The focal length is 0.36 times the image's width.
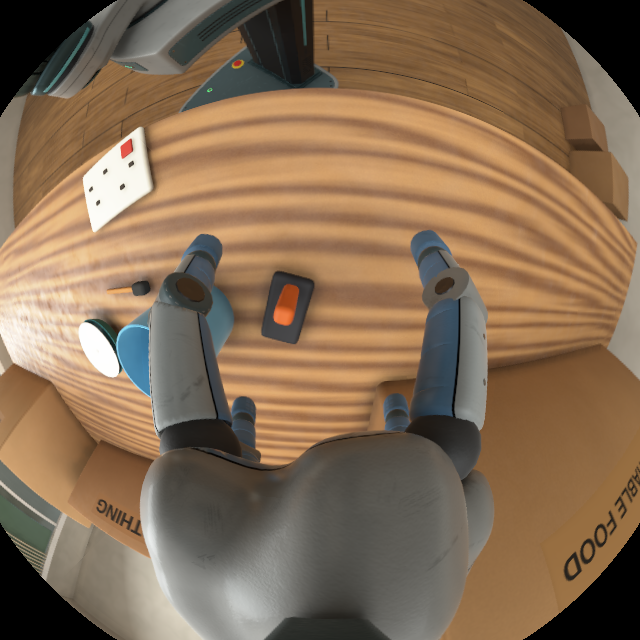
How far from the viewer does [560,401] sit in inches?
11.20

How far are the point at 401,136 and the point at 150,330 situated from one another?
35.6cm

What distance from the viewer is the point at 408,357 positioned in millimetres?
402

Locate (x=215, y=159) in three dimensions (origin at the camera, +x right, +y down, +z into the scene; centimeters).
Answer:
(-14.8, -22.8, 24.5)

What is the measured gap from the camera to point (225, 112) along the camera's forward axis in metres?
0.210

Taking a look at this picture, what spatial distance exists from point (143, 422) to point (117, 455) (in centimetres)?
47.5

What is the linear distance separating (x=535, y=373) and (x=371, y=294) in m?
0.496

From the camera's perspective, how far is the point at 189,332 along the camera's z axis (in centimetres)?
6.0

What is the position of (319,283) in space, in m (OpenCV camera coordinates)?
(-0.001, -0.054, 0.336)

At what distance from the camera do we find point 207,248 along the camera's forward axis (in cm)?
10.4

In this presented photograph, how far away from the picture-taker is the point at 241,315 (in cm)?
35.8

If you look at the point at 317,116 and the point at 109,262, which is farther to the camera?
the point at 109,262

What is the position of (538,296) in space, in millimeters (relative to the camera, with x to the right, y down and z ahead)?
(491, -53, 344)

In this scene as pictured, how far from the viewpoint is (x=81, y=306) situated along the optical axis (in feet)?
1.109

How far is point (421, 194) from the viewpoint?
27.3cm

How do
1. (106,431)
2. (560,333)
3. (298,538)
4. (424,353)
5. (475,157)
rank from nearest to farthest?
(298,538) < (424,353) < (475,157) < (560,333) < (106,431)

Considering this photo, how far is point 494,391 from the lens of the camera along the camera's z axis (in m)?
0.360

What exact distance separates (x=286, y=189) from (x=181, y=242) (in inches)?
7.17

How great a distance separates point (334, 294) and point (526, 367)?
0.536m

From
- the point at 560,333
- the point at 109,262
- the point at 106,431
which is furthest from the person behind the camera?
the point at 106,431

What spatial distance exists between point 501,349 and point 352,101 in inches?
21.97

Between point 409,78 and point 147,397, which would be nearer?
point 147,397

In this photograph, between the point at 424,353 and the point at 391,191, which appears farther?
the point at 391,191
